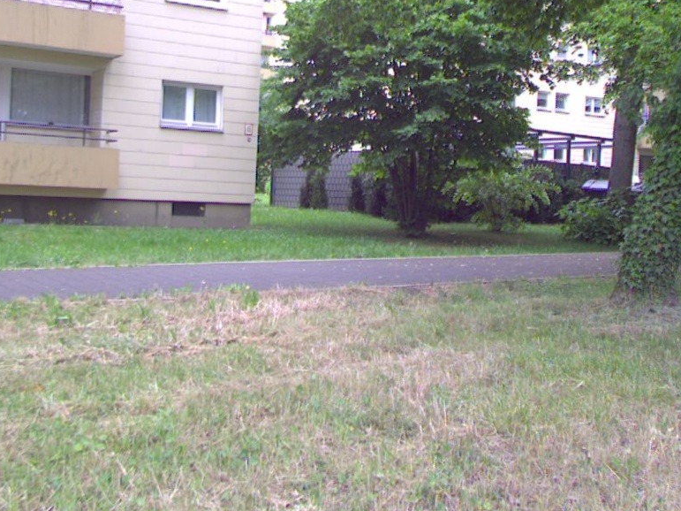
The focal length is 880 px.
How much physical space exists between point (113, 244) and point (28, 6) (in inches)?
234

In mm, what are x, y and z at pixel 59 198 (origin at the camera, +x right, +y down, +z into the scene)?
(-5782, -1119, 17771)

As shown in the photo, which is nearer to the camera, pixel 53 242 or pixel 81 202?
pixel 53 242

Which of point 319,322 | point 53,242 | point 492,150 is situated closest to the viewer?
point 319,322

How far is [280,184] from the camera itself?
99.3 ft

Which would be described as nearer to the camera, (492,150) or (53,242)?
(53,242)

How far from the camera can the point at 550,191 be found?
22.8 metres

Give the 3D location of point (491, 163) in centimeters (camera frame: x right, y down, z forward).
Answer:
(362, -211, 2107)

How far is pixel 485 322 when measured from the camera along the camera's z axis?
758cm

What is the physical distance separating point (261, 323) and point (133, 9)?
13.0 meters

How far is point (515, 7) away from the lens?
35.6 ft

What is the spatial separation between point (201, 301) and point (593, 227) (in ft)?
45.6

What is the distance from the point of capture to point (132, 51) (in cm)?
1825

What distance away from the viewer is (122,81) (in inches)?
716

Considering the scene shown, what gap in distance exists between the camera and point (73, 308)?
739cm

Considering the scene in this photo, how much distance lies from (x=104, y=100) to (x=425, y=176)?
7.05 metres

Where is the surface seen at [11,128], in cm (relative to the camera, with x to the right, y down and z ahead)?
(-686, -253, 1791)

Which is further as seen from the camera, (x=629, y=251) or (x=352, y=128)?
(x=352, y=128)

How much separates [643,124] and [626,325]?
6.67ft

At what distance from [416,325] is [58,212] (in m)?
12.6

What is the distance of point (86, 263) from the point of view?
10912 millimetres

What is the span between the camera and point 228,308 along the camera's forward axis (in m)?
7.94

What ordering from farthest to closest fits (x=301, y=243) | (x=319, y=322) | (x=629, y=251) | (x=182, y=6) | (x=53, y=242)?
(x=182, y=6) > (x=301, y=243) > (x=53, y=242) > (x=629, y=251) > (x=319, y=322)
